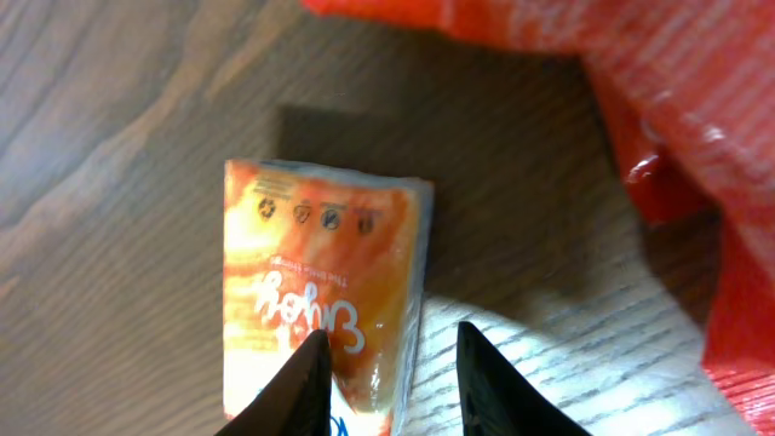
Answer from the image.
required lateral move for the orange snack sachet at (327, 225): left
Image vertical correction to aim the jaws at the orange snack sachet at (327, 225): up
the orange snack sachet at (327, 225) approach depth from fingertips: 0.4 in
